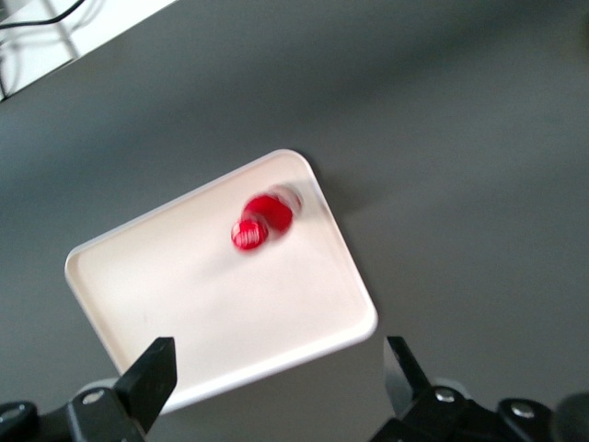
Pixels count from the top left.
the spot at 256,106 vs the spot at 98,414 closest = spot at 98,414
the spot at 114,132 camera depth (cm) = 46.9
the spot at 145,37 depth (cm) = 44.5
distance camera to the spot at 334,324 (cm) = 49.3
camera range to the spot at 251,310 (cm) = 49.9
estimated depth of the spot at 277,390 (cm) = 52.0
